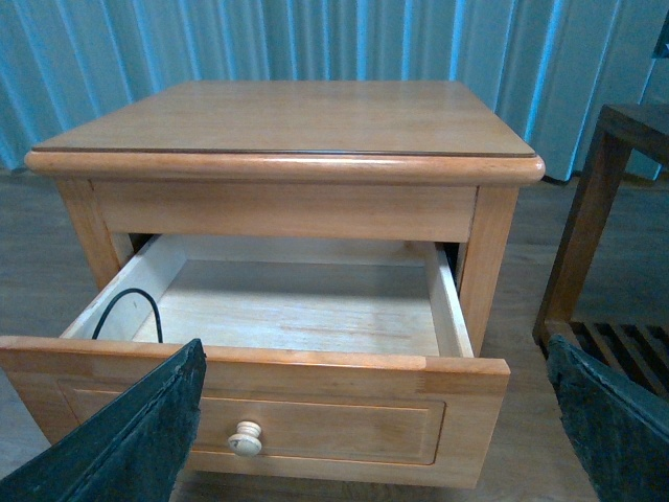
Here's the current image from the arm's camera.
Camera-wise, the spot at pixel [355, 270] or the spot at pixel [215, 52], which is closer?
The spot at pixel [355, 270]
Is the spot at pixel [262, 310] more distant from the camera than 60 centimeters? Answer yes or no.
No
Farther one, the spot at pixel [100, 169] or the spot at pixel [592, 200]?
The spot at pixel [592, 200]
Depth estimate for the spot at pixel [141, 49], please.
141.7 centimeters
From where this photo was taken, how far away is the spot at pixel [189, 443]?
9.1 centimeters
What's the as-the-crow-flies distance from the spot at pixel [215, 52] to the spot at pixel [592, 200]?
127.4 centimeters
